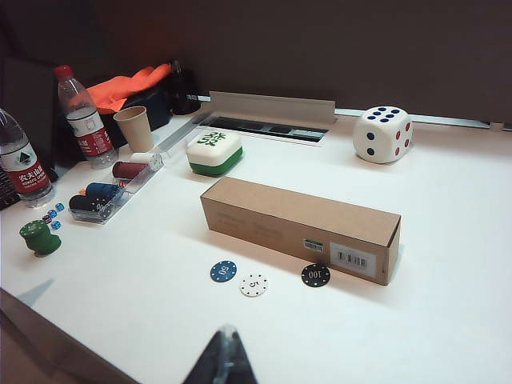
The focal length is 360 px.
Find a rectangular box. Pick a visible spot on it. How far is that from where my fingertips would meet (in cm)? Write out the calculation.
Where the fingertips would meet: pixel (226, 332), depth ≈ 9.6 cm
Rectangular box: pixel (300, 226), depth ≈ 48.5 cm
Ahead = object depth − fingertip depth = 48.5 − 9.6 = 38.9 cm
Right of the fingertips ≈ 6.2 cm
Down from the fingertips ≈ 1.1 cm
Total distance = √(ahead² + right² + down²) = √(38.9² + 6.2² + 1.1²) = 39.4 cm
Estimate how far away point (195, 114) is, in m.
1.021
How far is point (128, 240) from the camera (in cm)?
61.5
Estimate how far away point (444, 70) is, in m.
0.692
